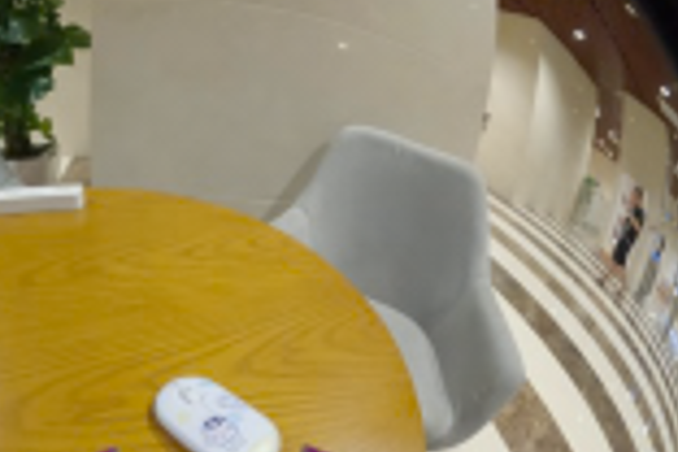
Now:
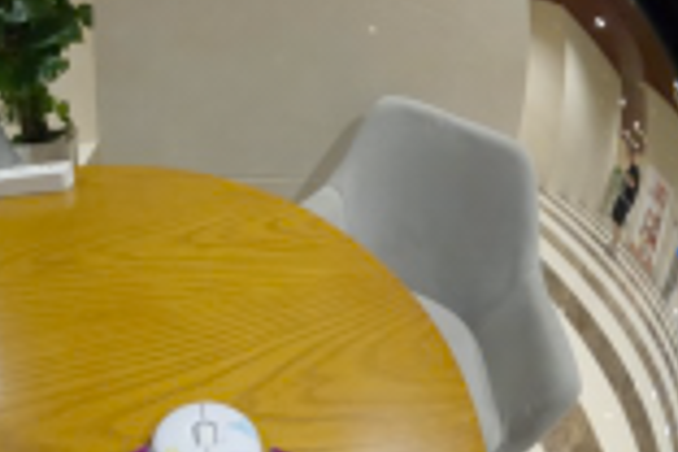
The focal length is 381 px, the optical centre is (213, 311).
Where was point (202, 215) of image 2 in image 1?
[197, 234]
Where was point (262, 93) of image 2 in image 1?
[239, 122]
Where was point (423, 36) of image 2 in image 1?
[388, 67]
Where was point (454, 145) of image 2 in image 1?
[410, 169]
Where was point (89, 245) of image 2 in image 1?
[110, 257]
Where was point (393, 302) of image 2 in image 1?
[346, 300]
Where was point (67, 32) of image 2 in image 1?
[59, 54]
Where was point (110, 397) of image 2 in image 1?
[148, 364]
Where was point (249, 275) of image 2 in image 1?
[238, 281]
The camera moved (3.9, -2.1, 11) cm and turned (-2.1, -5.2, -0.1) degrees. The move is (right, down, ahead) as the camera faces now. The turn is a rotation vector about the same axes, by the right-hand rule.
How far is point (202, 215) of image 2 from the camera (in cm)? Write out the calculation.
Same point in image 1: (197, 234)
Lens distortion: small
With the camera's turn undone = (197, 234) rotated by (2.1, 5.2, 0.1) degrees = (232, 219)
Shift in x = 232 - 202 = 30 px
Pixels from centre = 232 - 213 = 19 px
Depth = (focal length * move right - pixels from centre * move ahead) / shift = (381 * 3.9 - 19 * 11) / 30 = (1485.9 - 209) / 30 = 1276.9 / 30 = 42.6 cm
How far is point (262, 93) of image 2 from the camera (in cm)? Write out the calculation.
Same point in image 1: (239, 122)
Lens distortion: too large to triangulate
Estimated depth ~ 85.4 cm
